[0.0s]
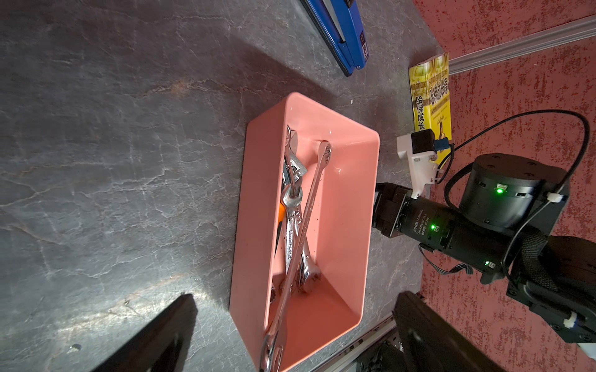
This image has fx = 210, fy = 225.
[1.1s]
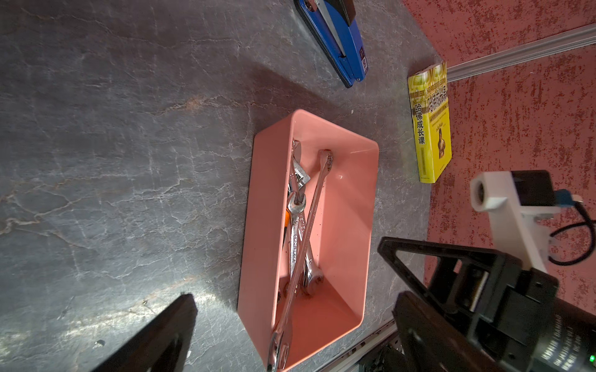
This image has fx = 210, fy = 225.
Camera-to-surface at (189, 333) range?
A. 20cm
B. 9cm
B
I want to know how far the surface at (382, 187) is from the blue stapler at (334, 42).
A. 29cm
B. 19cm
A
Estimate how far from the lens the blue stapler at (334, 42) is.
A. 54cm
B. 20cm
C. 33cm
C
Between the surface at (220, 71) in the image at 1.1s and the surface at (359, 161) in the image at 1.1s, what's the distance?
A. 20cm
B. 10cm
A
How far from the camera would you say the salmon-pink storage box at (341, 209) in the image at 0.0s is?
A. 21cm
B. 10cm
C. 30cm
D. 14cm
C
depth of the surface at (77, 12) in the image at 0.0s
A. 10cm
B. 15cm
B
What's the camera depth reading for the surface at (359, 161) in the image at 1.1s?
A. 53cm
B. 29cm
B
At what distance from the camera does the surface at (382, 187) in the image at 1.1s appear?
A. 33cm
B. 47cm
B
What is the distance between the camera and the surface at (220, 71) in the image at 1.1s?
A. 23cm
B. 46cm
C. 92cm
A
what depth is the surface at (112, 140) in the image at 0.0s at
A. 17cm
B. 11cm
A
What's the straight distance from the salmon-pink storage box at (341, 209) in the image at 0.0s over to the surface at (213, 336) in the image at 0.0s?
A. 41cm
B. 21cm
B
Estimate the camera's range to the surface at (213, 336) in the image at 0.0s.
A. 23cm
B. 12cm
A
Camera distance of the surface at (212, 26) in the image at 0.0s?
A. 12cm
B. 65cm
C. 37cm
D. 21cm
D
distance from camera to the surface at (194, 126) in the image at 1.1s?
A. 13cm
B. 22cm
B
